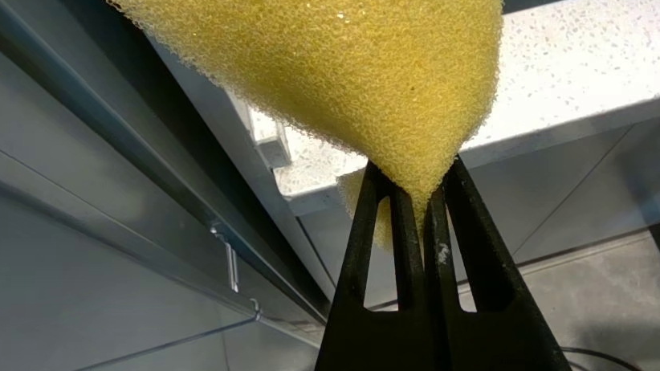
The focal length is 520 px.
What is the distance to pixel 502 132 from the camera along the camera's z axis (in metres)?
0.351

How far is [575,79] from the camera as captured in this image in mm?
359

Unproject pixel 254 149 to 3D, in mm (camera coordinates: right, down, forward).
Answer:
(-45, -22, 325)

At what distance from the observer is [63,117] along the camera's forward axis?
0.211m

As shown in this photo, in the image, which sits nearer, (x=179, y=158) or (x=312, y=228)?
(x=179, y=158)

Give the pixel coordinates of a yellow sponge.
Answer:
[330,4]

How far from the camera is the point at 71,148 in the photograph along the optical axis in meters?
0.219

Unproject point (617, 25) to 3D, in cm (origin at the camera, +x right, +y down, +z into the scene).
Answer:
(21.5, -12.0, 37.1)

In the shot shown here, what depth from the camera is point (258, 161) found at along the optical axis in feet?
1.121

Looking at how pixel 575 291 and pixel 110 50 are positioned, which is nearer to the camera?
pixel 110 50

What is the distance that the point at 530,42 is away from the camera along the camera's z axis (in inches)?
14.68

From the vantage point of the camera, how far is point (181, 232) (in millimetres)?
320

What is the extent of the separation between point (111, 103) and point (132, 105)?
0.066 ft

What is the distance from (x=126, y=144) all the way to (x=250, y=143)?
0.284ft

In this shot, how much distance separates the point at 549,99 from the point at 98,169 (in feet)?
0.939

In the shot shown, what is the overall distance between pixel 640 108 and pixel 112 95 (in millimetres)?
340

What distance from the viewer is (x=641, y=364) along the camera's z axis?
99.5 cm

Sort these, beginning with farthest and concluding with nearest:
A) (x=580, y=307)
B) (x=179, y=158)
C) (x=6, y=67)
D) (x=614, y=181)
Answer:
(x=580, y=307)
(x=614, y=181)
(x=179, y=158)
(x=6, y=67)
